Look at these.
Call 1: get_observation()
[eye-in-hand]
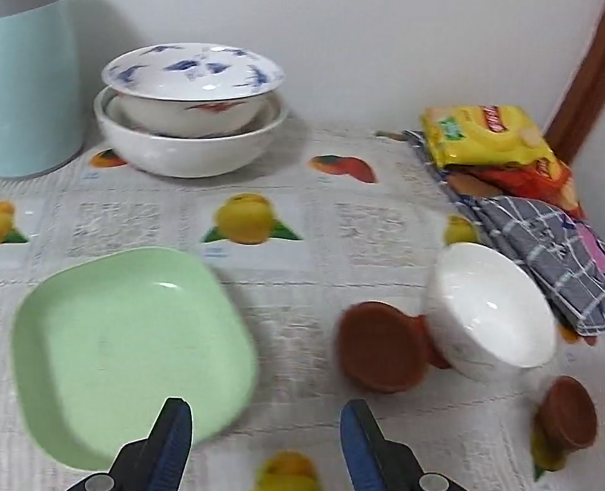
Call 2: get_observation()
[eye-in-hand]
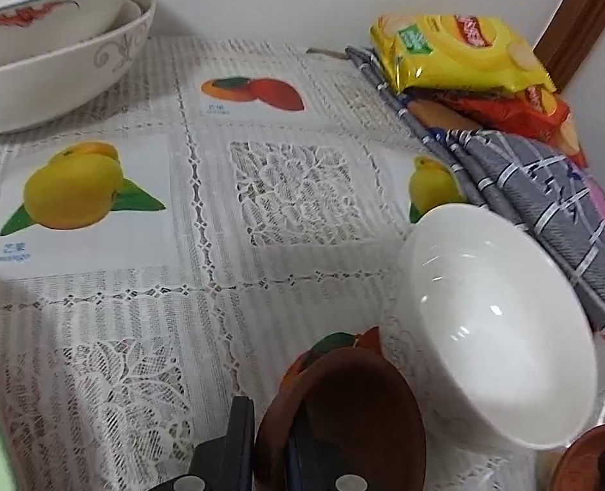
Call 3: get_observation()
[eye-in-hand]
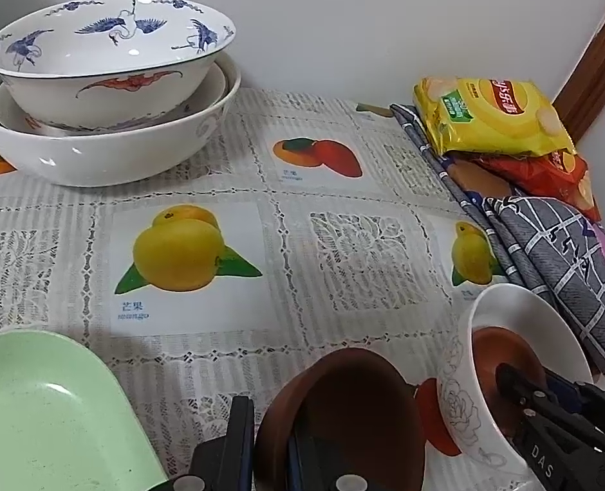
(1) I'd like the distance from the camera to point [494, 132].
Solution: 379 mm.
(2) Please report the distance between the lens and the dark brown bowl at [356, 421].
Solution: 123 mm.
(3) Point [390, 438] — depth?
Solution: 126 mm.
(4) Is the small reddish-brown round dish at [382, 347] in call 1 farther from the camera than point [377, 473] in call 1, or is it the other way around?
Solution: The small reddish-brown round dish at [382, 347] in call 1.
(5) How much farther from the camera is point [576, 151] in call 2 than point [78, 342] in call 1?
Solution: 154 mm.
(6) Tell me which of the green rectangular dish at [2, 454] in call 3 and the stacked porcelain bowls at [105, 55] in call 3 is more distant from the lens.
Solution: The stacked porcelain bowls.
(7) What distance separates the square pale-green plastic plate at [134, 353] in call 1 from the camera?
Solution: 232 mm.
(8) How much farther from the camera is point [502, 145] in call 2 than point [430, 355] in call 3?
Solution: 53 mm.
